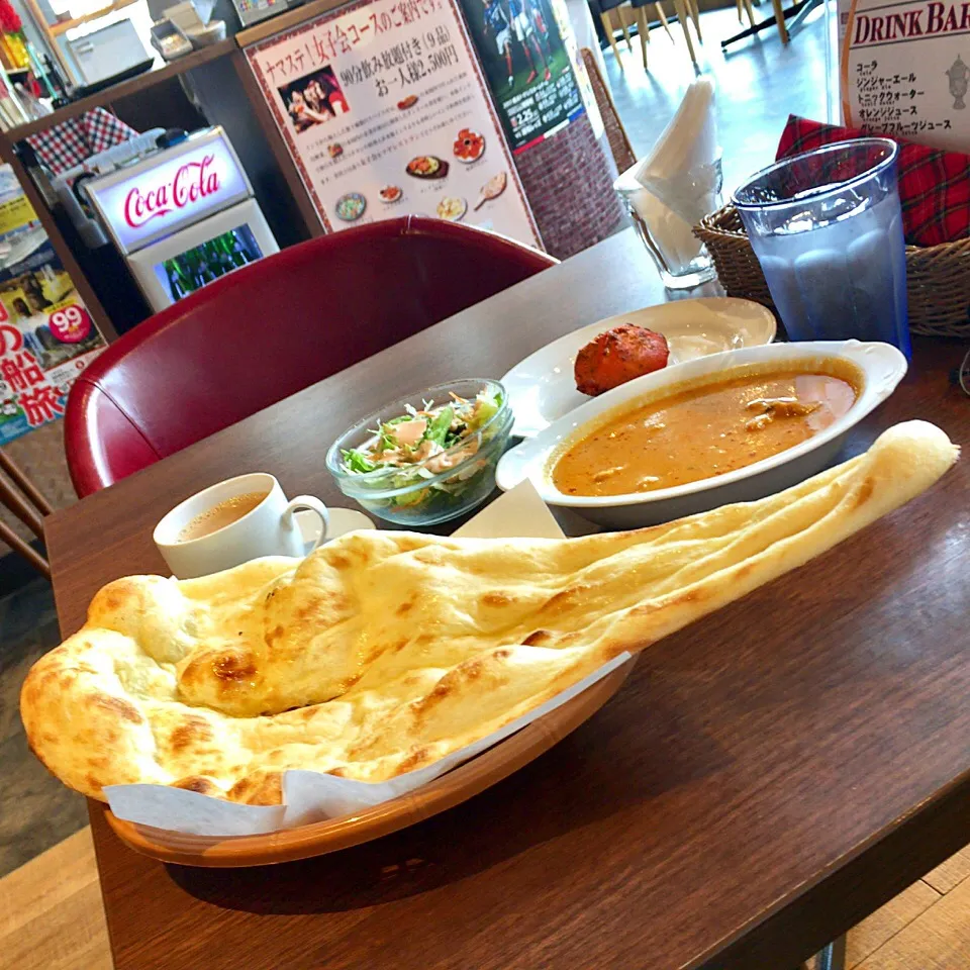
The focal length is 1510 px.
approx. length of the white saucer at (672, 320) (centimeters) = 16.9
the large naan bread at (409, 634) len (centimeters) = 41.5
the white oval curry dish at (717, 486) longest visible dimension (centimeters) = 20.3
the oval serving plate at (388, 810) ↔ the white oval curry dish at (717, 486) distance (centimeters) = 22.1
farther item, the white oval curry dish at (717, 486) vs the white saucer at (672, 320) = white saucer
